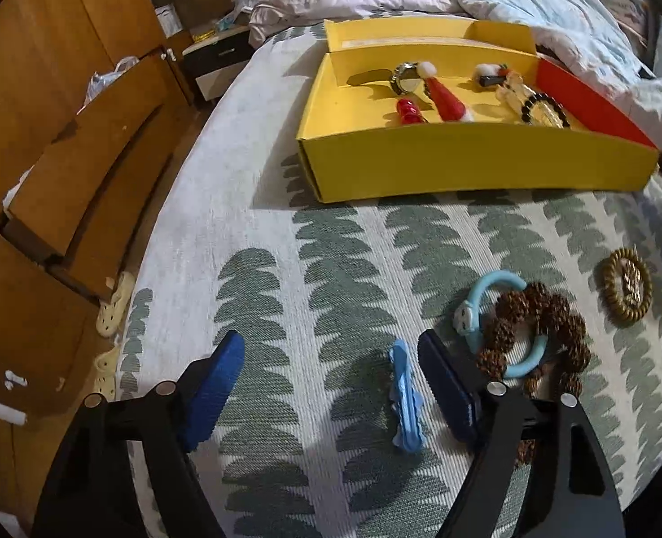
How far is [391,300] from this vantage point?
159 mm

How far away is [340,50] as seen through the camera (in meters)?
0.284

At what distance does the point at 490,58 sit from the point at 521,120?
0.499 ft

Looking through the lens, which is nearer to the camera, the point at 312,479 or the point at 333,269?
the point at 312,479

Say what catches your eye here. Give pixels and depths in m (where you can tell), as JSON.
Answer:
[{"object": "gold coiled hair tie", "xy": [628, 290]}, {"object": "black bead bracelet", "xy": [544, 108]}, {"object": "brown bead bracelet", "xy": [544, 328]}, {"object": "light blue hair clip", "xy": [407, 402], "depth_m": 0.119}, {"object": "blue ring", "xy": [490, 314]}, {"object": "yellow box", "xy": [472, 166], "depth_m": 0.156}]

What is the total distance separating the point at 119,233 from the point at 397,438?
95.5cm

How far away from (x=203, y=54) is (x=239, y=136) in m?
1.351

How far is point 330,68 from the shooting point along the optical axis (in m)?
0.283

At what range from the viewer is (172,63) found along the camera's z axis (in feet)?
3.294

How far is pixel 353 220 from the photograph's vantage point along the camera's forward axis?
19.1 cm

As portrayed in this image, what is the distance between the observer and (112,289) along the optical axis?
0.685m

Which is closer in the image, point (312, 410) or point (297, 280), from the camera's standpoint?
point (312, 410)

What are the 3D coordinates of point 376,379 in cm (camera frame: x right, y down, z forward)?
(2.4, 5.8, 13.5)

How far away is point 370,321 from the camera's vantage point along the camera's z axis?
153mm

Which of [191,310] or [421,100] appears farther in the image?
[421,100]

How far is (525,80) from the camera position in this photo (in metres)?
0.264

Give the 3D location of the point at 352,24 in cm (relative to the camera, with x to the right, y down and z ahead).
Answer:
(5.0, -51.2, 41.4)

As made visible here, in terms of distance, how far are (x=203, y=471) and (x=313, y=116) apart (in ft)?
0.795
